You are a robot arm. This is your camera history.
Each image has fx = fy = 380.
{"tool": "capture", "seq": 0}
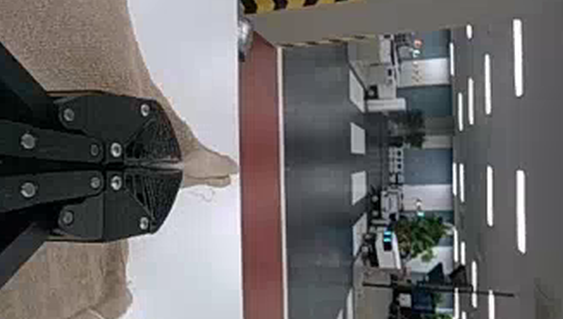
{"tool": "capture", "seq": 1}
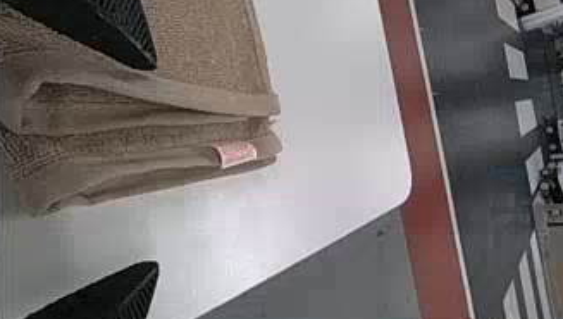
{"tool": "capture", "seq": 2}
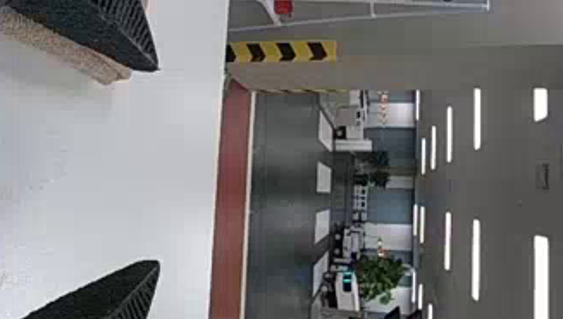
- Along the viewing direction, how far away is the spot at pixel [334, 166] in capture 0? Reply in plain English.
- The picture puts the spot at pixel [334, 166] in capture 0 at a depth of 17.6 feet.
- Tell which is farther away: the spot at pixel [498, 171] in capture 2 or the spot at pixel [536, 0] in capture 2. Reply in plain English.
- Of the pair the spot at pixel [498, 171] in capture 2 and the spot at pixel [536, 0] in capture 2, the one farther out is the spot at pixel [498, 171] in capture 2.
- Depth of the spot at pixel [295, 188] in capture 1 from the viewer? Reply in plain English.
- The distance from the camera to the spot at pixel [295, 188] in capture 1 is 1.1 feet.
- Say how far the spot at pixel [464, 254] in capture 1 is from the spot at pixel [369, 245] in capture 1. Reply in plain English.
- A straight line from the spot at pixel [464, 254] in capture 1 to the spot at pixel [369, 245] in capture 1 would be 4.9 feet long.
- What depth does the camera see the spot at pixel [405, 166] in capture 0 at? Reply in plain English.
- From where the picture was taken, the spot at pixel [405, 166] in capture 0 is about 42.0 feet away.
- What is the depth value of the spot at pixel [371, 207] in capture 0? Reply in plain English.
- From the lens, the spot at pixel [371, 207] in capture 0 is about 29.9 feet away.
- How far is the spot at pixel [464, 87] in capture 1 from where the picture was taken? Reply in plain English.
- Looking through the camera, the spot at pixel [464, 87] in capture 1 is about 12.3 feet away.
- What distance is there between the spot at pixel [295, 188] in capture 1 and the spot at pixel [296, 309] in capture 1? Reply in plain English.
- Going straight from the spot at pixel [295, 188] in capture 1 to the spot at pixel [296, 309] in capture 1 covers 4.5 feet.
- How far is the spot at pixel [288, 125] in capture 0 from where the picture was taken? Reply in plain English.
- The spot at pixel [288, 125] in capture 0 lies at roughly 11.7 feet from the camera.
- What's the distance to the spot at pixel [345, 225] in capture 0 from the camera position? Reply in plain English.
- Seen from the camera, the spot at pixel [345, 225] in capture 0 lies at a depth of 19.4 feet.
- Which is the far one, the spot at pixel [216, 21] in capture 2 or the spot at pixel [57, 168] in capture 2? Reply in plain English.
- Of the spot at pixel [216, 21] in capture 2 and the spot at pixel [57, 168] in capture 2, the camera is farther from the spot at pixel [216, 21] in capture 2.
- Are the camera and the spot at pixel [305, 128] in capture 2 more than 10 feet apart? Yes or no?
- Yes
